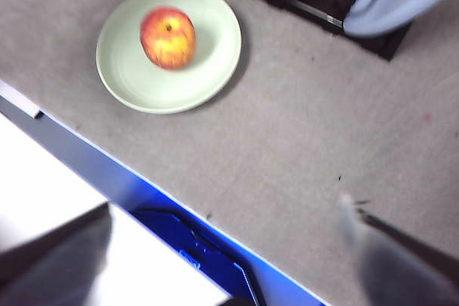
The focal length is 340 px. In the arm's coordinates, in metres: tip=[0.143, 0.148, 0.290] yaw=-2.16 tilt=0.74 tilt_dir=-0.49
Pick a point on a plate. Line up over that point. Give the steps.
Plate: at (201, 47)
Going straight down, the gripper lands at: (247, 252)
Gap right in the image ≈ -0.063 m
Gap up in the image ≈ 0.276 m
Image right, in the arm's axes = (cos(yaw), sin(yaw)) = (cos(-2.16), sin(-2.16)) = (-0.556, -0.831)
Image up, in the arm's axes = (-sin(yaw), cos(yaw)) = (0.831, -0.556)
Move = gap right × image right + gap up × image up = -0.063 × (-0.556, -0.831) + 0.276 × (0.831, -0.556) = (0.264, -0.101) m
Target = tip + move = (0.143, 0.148) + (0.264, -0.101) = (0.407, 0.047) m
Length of the move = √(0.264² + (-0.101)²) = 0.283 m
Lined up to begin with (within 0.02 m)? 0.283 ≥ 0.02, so no
